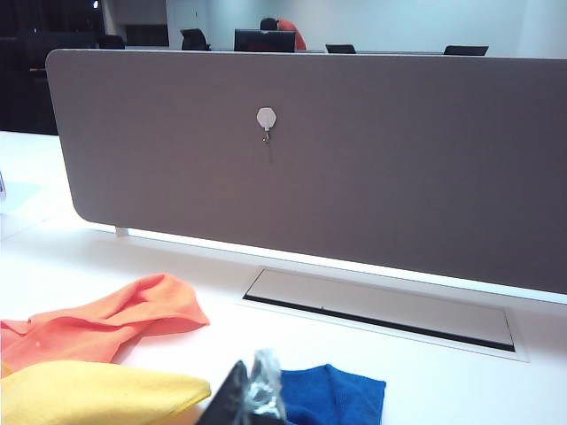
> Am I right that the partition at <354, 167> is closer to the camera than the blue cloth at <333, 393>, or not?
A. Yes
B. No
B
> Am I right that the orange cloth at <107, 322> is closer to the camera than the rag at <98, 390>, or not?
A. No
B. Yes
A
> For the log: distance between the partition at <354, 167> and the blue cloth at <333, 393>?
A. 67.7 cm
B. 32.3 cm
B
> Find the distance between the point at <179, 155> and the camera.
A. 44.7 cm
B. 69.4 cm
B
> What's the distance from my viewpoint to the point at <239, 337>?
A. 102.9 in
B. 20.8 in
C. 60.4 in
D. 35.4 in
B
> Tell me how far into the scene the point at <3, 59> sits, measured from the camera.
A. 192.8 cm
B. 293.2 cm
A
